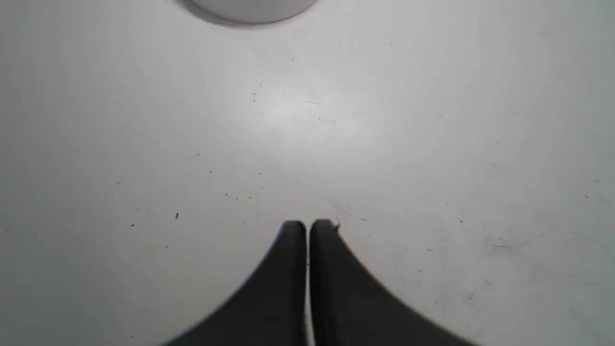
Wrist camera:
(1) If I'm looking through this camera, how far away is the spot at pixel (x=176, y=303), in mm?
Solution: About 283 mm.
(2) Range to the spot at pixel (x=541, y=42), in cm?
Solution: 37.6 cm, roughly.
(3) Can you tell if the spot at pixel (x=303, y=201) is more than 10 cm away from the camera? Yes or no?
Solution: Yes.
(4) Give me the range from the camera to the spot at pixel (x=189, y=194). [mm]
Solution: 305 mm.
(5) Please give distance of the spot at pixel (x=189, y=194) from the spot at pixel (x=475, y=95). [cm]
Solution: Roughly 23.9 cm.
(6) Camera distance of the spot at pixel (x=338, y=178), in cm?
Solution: Looks like 32.2 cm.
